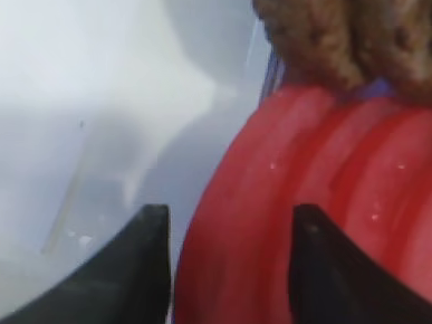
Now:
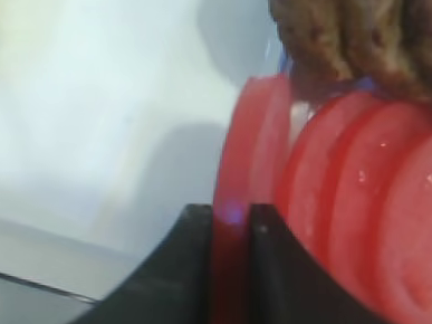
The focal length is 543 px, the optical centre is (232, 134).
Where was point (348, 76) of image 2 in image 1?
[359, 82]
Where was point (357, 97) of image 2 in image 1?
[371, 108]
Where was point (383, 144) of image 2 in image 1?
[403, 168]
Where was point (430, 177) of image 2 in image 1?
out of view
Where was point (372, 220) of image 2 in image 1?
[390, 266]
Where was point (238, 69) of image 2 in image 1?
[216, 61]
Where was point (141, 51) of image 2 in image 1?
[96, 41]
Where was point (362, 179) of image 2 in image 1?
[377, 214]
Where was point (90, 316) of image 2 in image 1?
on the gripper
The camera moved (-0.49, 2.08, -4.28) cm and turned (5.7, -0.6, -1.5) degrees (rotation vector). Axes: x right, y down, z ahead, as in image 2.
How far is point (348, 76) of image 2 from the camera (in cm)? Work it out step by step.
Same point in image 1: (359, 82)
Lens distortion: small
With the camera's turn undone = (359, 82) rotated by (-5.7, 0.6, 1.5) degrees = (365, 140)
Shift in y = 140 − 76 = 64 px
Pixels from centre = 140 − 134 = 6 px
Depth = (focal length × move down − pixels from centre × move ahead) / shift = (543 × 2.08 − 6 × (-4.28)) / 64 = (1129.44 − (-25.68)) / 64 = 1155.12 / 64 = 18.0 cm
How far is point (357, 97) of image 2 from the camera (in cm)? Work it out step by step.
Same point in image 1: (371, 108)
Lens distortion: small
With the camera's turn undone = (371, 108) rotated by (-5.7, 0.6, 1.5) degrees = (377, 166)
Shift in y = 166 − 97 = 69 px
Pixels from centre = 166 − 134 = 32 px
Depth = (focal length × move down − pixels from centre × move ahead) / shift = (543 × 2.08 − 32 × (-4.28)) / 69 = (1129.44 − (-136.96)) / 69 = 1266.4 / 69 = 18.4 cm
